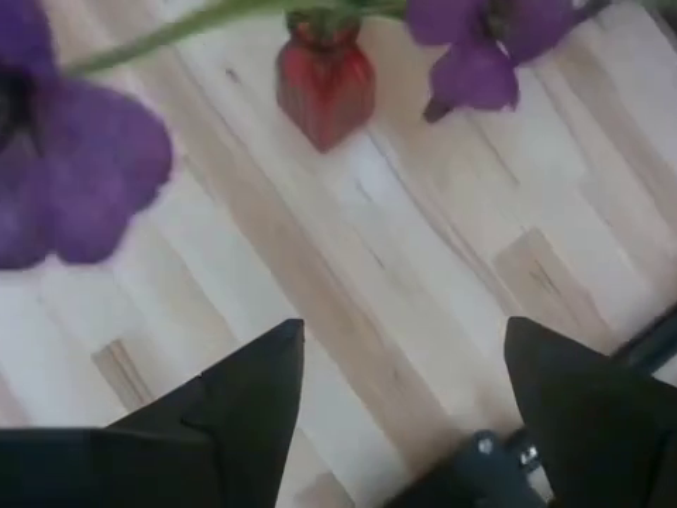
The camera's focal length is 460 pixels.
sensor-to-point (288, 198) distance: 32.5 cm
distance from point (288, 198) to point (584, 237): 21.8 cm
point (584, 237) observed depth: 32.7 cm
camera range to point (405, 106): 33.2 cm
